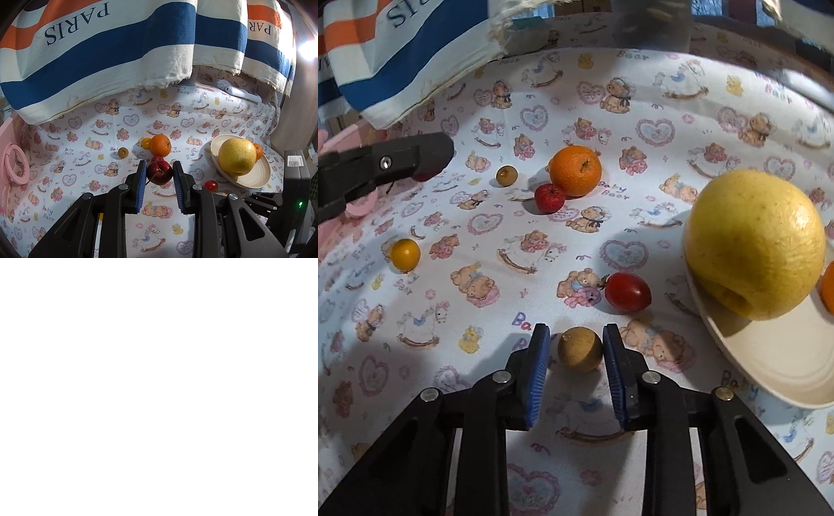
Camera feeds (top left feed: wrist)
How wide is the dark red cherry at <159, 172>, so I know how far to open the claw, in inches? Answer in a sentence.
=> To grasp the dark red cherry at <159, 172>, the gripper must open about 1.0 inches.
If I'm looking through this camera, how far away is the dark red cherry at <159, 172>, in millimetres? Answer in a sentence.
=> The distance from the camera to the dark red cherry at <159, 172> is 113 millimetres.
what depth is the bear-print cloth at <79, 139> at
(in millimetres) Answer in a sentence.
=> The distance between the lens and the bear-print cloth at <79, 139> is 257 millimetres.
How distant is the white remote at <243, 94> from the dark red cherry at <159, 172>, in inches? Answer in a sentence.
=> The dark red cherry at <159, 172> and the white remote at <243, 94> sit about 12.6 inches from each other.
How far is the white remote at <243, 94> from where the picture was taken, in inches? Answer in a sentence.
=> The depth of the white remote at <243, 94> is 10.6 inches.
